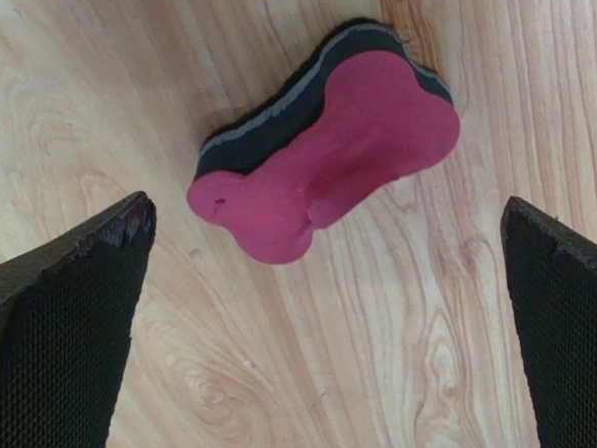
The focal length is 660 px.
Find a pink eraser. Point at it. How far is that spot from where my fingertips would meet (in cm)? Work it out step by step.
Where the fingertips would meet: pixel (325, 215), depth ~ 14.9 cm
Pink eraser: pixel (342, 132), depth ~ 15.9 cm
Forward = object depth - fingertip depth = 15.9 - 14.9 = 1.0 cm
Right of the fingertips ~ 0.4 cm
Down from the fingertips ~ -1.9 cm
Total distance = sqrt(forward**2 + right**2 + down**2) = sqrt(1.0**2 + 0.4**2 + (-1.9)**2) = 2.2 cm
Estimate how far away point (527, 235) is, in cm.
13.3
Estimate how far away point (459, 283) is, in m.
0.22
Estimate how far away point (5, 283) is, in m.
0.10
